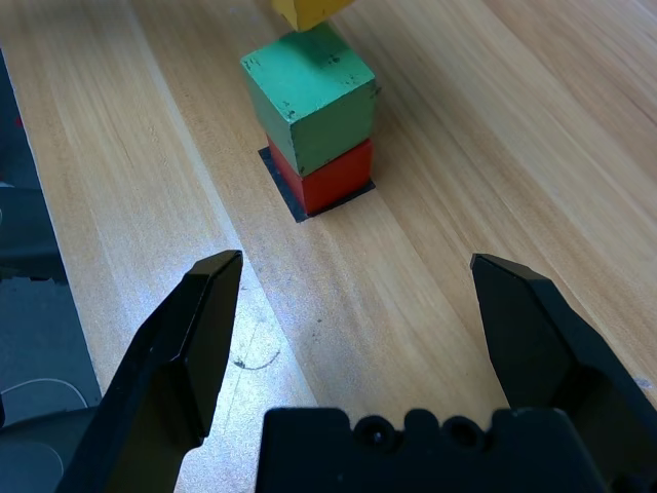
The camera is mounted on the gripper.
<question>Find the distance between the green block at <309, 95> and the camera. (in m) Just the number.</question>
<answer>0.158</answer>
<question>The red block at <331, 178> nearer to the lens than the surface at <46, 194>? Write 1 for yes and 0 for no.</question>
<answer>1</answer>
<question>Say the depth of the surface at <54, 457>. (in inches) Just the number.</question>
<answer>10.9</answer>
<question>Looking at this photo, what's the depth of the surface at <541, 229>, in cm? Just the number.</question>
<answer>21.6</answer>
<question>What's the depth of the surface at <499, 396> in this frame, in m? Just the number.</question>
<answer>0.184</answer>
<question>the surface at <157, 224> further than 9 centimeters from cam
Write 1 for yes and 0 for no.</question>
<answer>1</answer>
